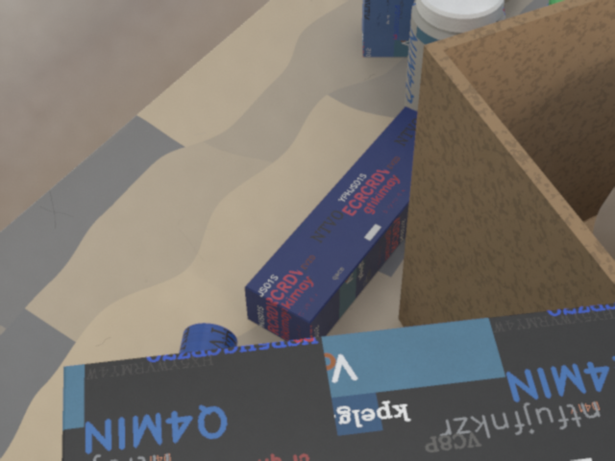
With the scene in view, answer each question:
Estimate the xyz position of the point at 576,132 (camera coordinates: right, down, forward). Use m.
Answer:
(0.147, -0.054, 0.581)

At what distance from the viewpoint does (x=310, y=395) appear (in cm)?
27.8

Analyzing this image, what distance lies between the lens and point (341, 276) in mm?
636

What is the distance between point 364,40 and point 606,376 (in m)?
0.550

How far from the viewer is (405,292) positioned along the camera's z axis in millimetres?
629

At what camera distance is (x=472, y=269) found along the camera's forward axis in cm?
52.3

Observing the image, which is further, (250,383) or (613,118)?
(613,118)

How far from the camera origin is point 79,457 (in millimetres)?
267

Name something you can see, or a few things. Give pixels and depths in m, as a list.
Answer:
- box (338, 241): 0.653 m

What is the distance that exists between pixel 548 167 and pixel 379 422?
353mm

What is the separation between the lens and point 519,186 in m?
0.446

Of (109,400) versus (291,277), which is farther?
(291,277)

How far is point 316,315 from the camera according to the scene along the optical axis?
61.8 cm

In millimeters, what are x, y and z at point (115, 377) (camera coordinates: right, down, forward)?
(-51, 39, 282)

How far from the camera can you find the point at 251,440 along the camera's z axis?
270mm

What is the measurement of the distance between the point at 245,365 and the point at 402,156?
1.410 ft

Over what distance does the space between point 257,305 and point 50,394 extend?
13.2 cm
